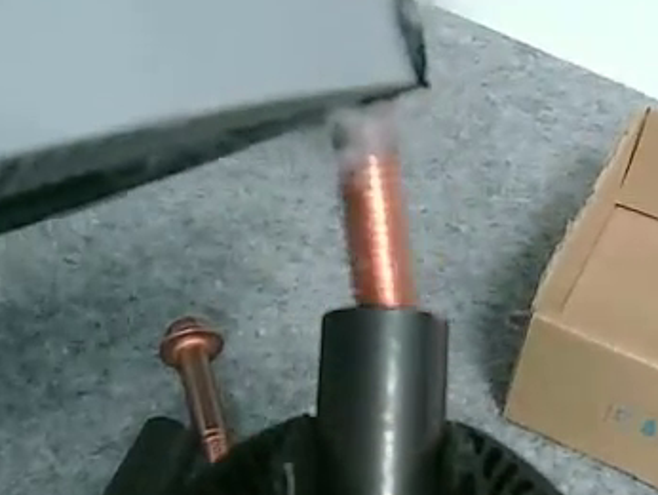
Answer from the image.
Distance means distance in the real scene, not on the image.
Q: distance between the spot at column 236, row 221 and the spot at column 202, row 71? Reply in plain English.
Around 11.1 inches, point to point.
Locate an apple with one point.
I don't see an apple.
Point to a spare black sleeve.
column 145, row 480
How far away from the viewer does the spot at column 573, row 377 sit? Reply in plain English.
10.2 inches from the camera.
